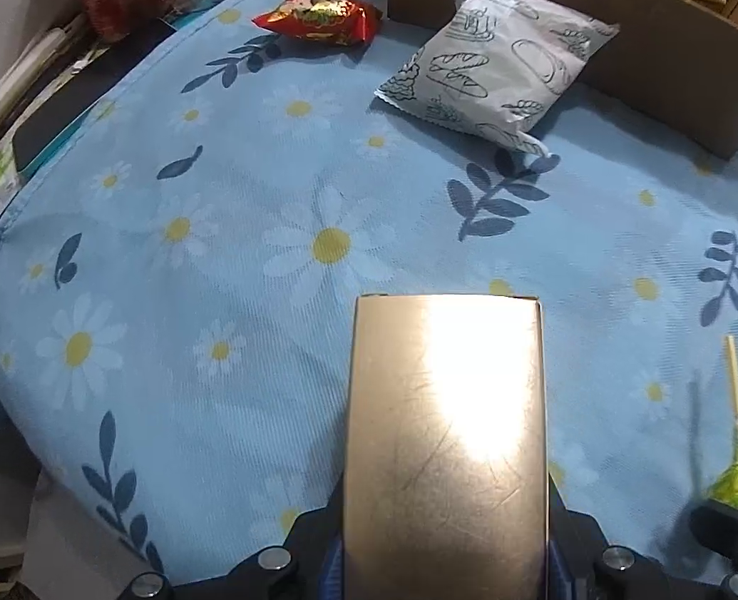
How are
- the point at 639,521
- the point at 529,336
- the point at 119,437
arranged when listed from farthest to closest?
the point at 119,437
the point at 639,521
the point at 529,336

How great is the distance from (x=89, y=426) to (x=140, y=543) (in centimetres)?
5.2

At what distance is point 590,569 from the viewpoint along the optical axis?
0.064 m

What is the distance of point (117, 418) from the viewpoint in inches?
5.94

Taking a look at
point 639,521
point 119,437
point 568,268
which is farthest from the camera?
point 568,268

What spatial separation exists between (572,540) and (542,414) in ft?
0.094

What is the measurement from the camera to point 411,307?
0.100 m

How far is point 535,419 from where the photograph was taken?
3.41 inches

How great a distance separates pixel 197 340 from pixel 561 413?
0.466ft

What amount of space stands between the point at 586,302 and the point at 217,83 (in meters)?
0.225

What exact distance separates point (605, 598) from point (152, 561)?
15.7 centimetres

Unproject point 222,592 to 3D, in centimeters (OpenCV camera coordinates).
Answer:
(-3.2, 5.6, 7.0)

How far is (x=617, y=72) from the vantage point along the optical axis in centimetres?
19.1

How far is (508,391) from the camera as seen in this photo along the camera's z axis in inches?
3.54

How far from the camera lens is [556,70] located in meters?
0.162

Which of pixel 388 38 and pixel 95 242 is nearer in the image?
pixel 95 242

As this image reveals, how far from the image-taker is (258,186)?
0.626 feet

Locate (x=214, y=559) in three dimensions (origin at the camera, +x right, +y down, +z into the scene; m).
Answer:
(-0.059, 0.088, 0.129)

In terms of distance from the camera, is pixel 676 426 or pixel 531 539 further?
pixel 676 426

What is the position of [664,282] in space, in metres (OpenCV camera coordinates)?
(0.130, -0.012, 0.163)

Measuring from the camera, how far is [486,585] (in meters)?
0.074

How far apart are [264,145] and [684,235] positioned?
0.686 feet

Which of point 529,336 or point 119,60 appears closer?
point 529,336
